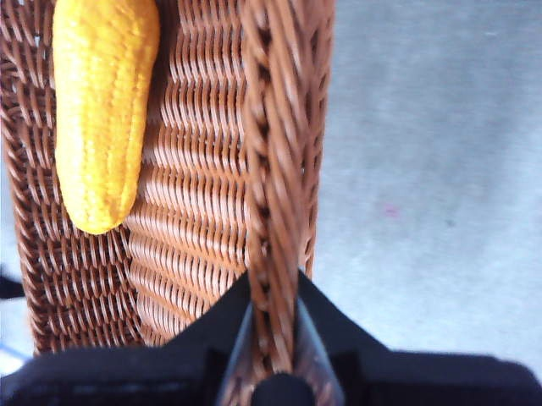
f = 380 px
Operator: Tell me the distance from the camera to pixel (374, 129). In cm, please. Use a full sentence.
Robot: The distance from the camera to pixel (374, 129) comes out to 24.7 cm.
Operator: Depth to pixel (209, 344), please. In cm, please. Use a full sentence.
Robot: Seen from the camera, pixel (209, 344) lies at a depth of 8.1 cm.
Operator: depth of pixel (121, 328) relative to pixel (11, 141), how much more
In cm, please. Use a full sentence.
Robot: Relative to the camera, pixel (121, 328) is deeper than pixel (11, 141) by 3.4 cm.
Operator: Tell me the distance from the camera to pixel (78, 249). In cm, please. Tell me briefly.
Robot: Pixel (78, 249) sits 22.4 cm from the camera.
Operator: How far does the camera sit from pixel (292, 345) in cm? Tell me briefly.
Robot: In camera coordinates, pixel (292, 345) has a depth of 9.7 cm.
